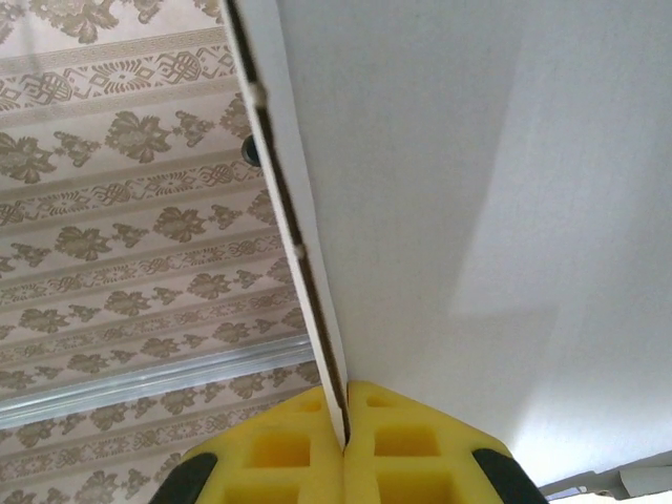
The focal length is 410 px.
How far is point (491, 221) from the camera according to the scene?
4.08 inches

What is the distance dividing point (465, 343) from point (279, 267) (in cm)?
58.7

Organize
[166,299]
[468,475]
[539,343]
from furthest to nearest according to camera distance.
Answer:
[166,299]
[539,343]
[468,475]

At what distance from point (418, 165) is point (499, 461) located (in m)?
0.059

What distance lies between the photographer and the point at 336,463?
6.1cm

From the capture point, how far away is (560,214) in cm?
11.0

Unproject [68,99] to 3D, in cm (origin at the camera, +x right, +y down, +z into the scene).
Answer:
(-28.9, -16.3, 43.4)

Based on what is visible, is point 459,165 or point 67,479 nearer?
point 459,165

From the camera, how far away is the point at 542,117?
0.095 m

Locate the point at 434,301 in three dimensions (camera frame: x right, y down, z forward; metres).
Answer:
(0.025, 0.013, 0.108)

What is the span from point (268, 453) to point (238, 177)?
510mm

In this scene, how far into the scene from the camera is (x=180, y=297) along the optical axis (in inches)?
27.17

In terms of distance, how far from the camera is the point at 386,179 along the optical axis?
0.089 m

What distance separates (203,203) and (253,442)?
536 mm

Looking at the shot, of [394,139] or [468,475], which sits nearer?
[468,475]

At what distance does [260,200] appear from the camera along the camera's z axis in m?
0.582

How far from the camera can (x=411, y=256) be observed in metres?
0.100

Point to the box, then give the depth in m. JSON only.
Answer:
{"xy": [473, 158], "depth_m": 0.094}
